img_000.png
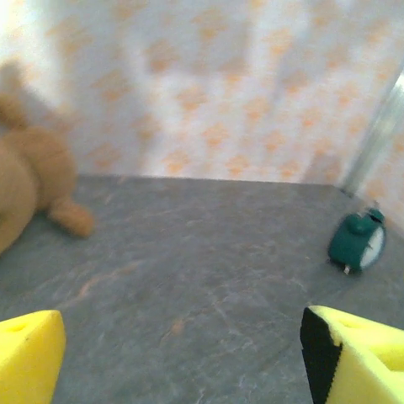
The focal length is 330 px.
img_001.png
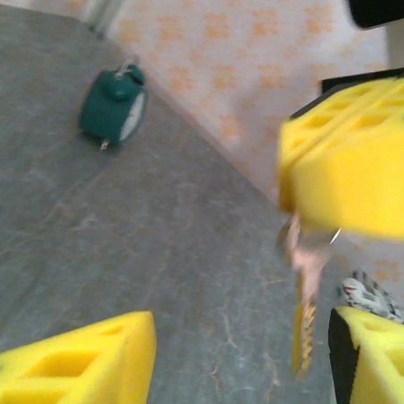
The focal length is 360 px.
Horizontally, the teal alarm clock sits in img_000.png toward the right.
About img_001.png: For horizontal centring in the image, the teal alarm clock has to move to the right.
